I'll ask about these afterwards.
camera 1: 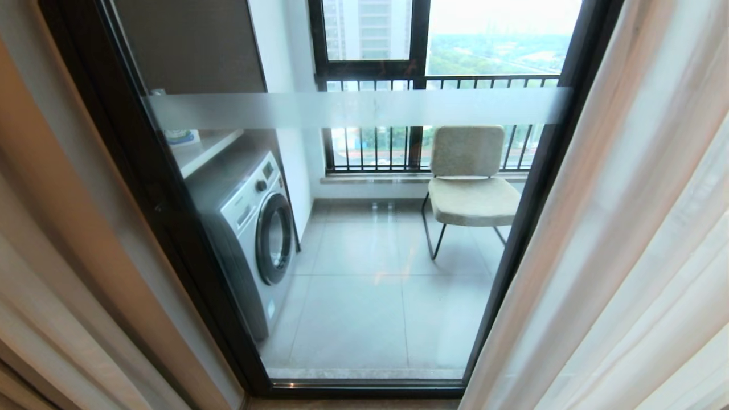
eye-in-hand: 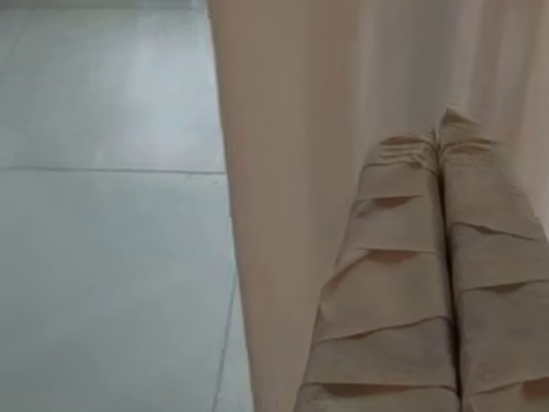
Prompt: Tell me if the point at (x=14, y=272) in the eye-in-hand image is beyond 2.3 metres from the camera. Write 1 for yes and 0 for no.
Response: 0

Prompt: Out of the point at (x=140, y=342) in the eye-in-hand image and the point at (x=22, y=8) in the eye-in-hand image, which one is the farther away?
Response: point at (x=22, y=8) in the eye-in-hand image

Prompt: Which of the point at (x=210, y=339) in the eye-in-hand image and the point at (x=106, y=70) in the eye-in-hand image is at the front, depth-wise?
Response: point at (x=210, y=339) in the eye-in-hand image

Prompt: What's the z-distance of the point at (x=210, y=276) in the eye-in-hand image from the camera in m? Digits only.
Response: 1.43

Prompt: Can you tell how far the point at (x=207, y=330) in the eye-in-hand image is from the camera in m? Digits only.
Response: 1.36

